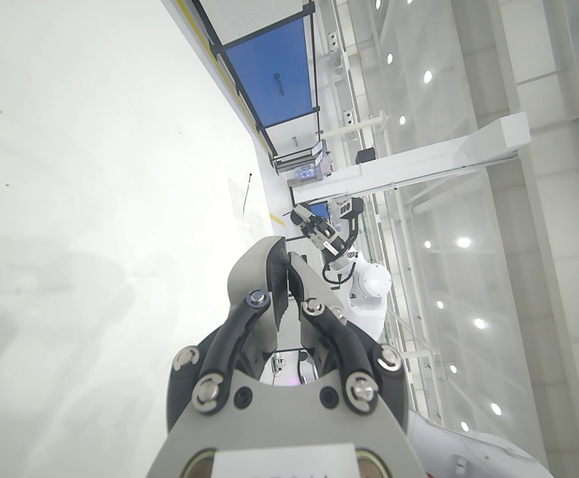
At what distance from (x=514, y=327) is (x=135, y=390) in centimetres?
414.6

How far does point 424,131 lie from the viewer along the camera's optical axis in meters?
3.25

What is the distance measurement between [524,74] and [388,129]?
1.90m

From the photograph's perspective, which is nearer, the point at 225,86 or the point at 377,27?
the point at 225,86

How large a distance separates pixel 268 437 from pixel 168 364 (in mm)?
207

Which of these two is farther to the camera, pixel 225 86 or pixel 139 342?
pixel 225 86

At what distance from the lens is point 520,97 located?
2211mm

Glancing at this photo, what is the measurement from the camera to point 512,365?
275.6 centimetres

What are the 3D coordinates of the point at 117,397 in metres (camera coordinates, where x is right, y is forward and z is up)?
(-0.127, 0.154, -0.117)

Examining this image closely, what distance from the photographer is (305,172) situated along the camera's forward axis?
3.35 m

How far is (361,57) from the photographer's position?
3913mm

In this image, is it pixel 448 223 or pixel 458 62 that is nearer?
pixel 458 62

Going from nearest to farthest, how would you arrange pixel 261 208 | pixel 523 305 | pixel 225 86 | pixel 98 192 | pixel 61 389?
pixel 61 389 < pixel 98 192 < pixel 261 208 < pixel 225 86 < pixel 523 305

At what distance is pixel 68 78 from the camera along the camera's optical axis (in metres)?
0.16

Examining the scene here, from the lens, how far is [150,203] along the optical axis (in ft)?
0.72

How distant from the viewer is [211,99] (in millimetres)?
417

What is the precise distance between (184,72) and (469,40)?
408.3cm

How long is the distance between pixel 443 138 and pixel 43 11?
4064 millimetres

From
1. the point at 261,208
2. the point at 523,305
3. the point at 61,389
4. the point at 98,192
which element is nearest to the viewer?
the point at 61,389

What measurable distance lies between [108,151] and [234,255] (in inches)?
9.75

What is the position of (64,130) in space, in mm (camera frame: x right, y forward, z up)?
(-163, 151, 84)

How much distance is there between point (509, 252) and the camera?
2.61 metres

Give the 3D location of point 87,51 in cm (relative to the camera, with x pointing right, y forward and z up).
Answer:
(-17.1, 17.7, 16.7)
